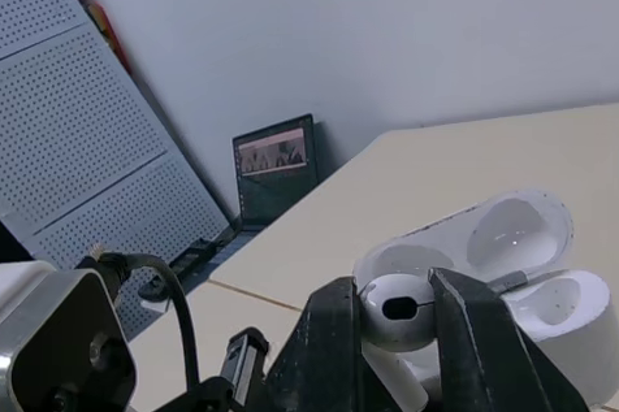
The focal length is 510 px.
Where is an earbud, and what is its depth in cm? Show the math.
Location: (397, 302)
Endpoints: (396, 273), (399, 351)
Apparent size = √((399 − 396)² + (351 − 273)²) = 78 px
Physical size ≈ 1.5 cm
Depth = focal length × physical size ÷ apparent size = 510 × 1.5 ÷ 78 = 9.8 cm
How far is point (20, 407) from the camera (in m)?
0.105
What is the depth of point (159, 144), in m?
1.172
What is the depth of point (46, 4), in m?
1.027
